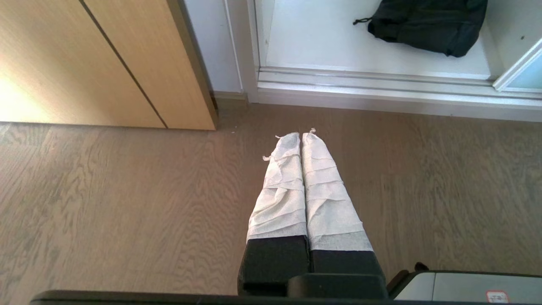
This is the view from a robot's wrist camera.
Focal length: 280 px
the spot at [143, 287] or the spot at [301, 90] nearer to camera I'd say the spot at [143, 287].
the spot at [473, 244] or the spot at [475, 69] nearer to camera I'd say the spot at [473, 244].
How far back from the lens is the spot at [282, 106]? Roughly 93 cm.
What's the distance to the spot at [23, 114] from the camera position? The spot at [23, 114] sits about 85 cm away.
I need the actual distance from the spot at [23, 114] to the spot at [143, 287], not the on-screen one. Roughly 66 cm.
